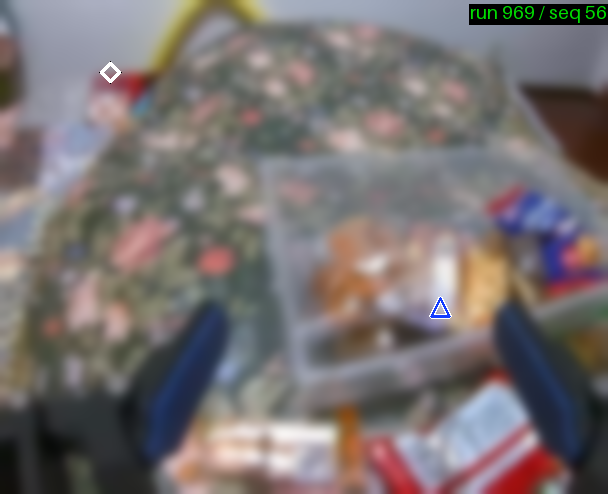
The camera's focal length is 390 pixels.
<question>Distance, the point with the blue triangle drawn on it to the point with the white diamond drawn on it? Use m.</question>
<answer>Approximately 1.601 metres.</answer>
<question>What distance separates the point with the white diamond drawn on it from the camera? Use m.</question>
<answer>Approximately 1.333 metres.</answer>
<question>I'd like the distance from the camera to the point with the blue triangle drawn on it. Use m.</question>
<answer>Approximately 0.217 metres.</answer>
